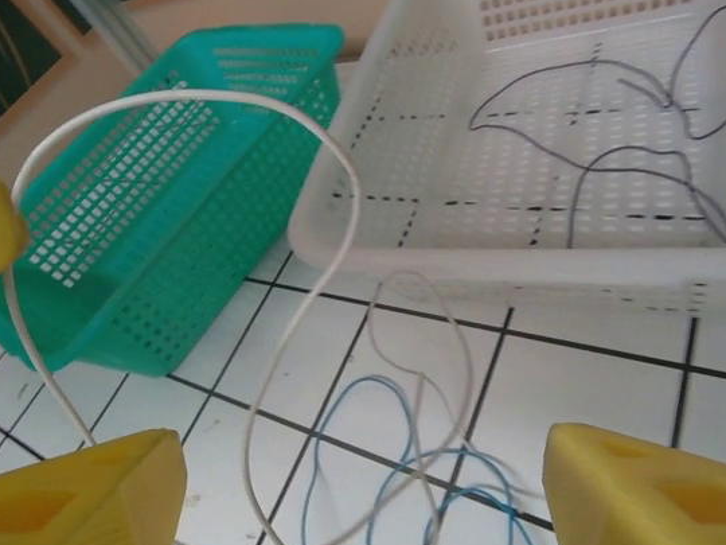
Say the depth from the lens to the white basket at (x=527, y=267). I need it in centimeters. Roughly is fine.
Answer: Around 24 centimeters.
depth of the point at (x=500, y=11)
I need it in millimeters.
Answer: I'd say 471 millimeters.
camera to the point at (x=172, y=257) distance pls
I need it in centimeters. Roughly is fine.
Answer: 37 centimeters from the camera.
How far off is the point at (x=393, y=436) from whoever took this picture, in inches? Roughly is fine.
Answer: Roughly 13 inches from the viewpoint.
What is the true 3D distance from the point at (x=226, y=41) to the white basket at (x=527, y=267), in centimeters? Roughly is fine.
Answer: That's roughly 44 centimeters.
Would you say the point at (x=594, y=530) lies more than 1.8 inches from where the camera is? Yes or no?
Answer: yes
